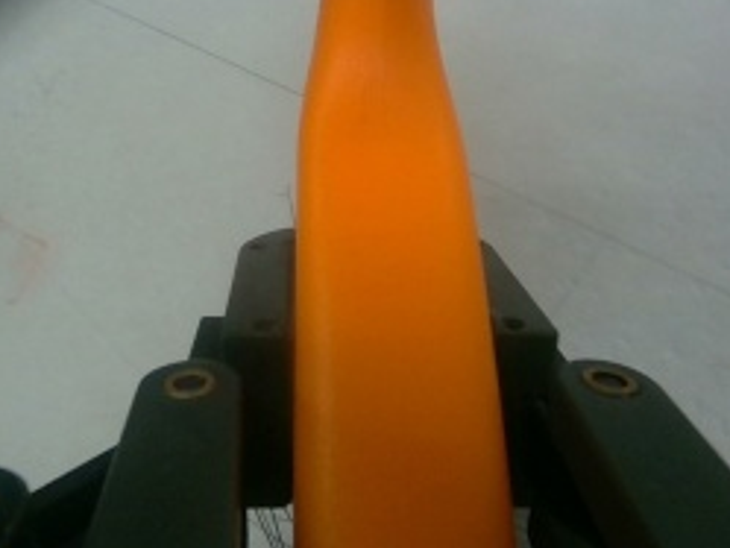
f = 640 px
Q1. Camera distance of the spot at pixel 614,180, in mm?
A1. The camera is 145 millimeters from the spot at pixel 614,180.

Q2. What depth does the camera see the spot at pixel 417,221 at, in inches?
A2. Roughly 3.2 inches.

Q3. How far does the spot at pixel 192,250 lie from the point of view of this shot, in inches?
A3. That's 7.2 inches.

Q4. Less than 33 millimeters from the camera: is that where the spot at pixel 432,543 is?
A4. no

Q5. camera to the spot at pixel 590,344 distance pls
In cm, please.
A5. Depth: 13.7 centimeters.

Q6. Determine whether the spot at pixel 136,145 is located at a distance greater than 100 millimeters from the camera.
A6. yes

